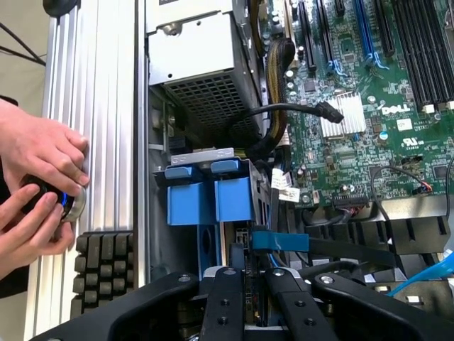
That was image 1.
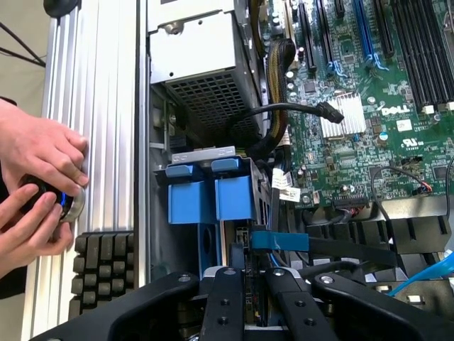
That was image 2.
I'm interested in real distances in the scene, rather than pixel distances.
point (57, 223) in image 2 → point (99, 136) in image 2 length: 13.2 centimeters
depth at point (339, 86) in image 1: 30.6 centimeters
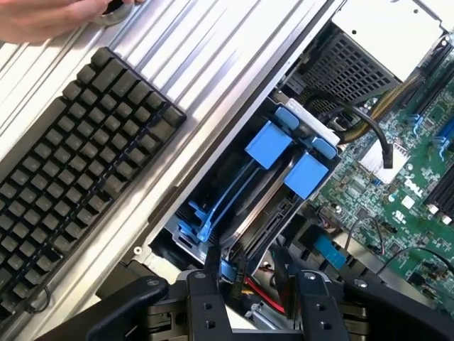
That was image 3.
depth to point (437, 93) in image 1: 27.5 centimeters
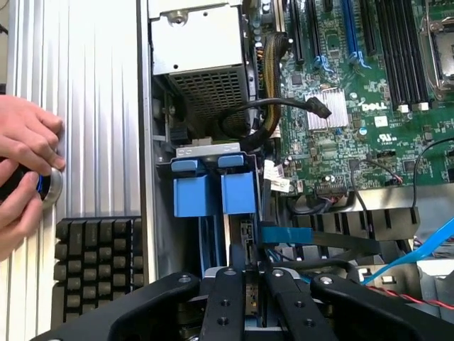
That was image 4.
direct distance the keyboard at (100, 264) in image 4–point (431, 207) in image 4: 37.4 centimeters
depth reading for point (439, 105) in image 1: 26.2 centimeters
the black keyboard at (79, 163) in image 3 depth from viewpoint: 29.9 centimeters
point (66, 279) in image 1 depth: 36.9 centimeters
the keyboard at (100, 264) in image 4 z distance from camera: 31.6 centimeters
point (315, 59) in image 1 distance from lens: 31.8 centimeters
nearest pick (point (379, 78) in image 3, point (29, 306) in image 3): point (379, 78) in image 3
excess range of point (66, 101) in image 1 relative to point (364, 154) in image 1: 14.5 centimeters
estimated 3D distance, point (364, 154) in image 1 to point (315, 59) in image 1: 12.2 centimeters
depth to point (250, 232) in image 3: 19.1 centimeters
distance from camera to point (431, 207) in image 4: 30.1 centimeters
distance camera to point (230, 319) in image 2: 7.7 centimeters
